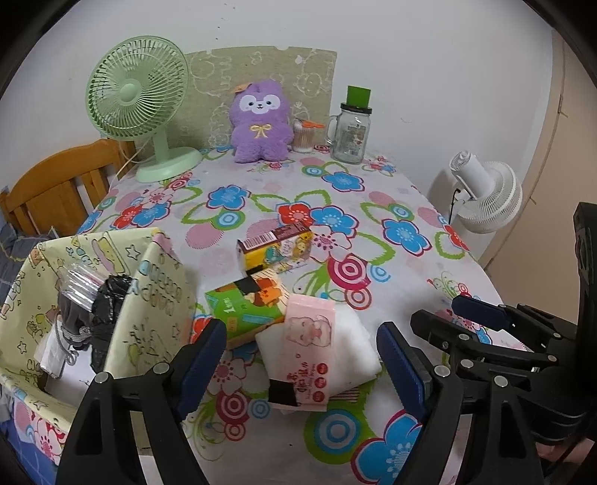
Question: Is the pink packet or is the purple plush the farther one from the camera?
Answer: Looks like the purple plush.

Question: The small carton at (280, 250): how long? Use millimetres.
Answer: I'd say 76 mm.

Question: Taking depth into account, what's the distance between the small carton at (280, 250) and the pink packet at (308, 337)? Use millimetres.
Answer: roughly 90 mm

